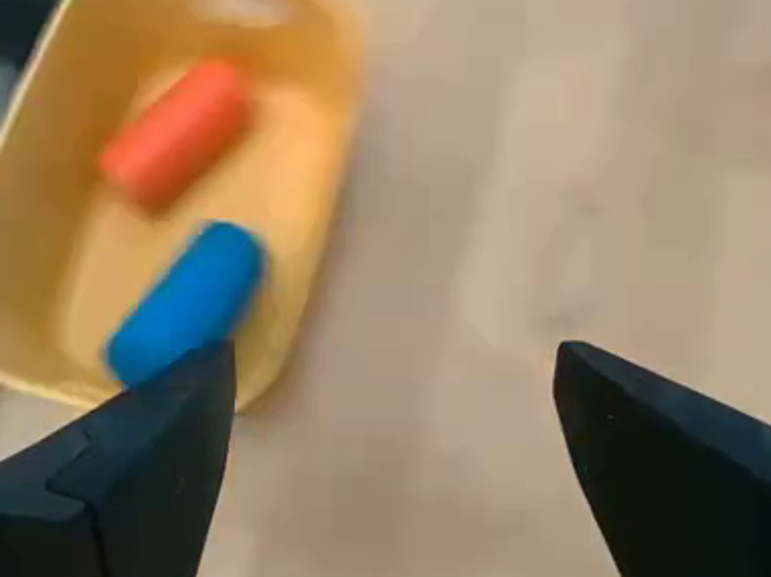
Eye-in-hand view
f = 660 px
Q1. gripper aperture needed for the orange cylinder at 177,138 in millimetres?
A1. 29 millimetres

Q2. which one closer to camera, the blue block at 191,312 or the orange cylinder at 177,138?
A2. The blue block

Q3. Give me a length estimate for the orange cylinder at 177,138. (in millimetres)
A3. 60 millimetres

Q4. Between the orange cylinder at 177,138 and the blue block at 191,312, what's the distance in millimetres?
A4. 71 millimetres

